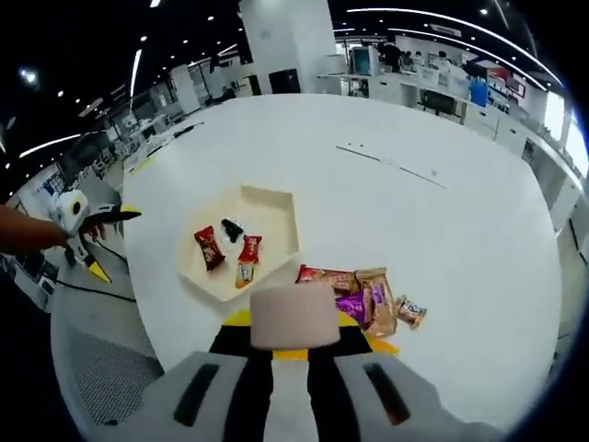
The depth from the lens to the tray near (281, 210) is 33 cm.
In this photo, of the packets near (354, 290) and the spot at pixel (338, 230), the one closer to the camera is the packets near (354, 290).
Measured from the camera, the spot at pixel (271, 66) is 239 cm away.
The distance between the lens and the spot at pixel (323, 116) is 67 cm.
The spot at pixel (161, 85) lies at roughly 378 cm from the camera.
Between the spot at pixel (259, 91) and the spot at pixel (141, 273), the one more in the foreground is the spot at pixel (141, 273).
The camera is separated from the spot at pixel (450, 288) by 19 cm.
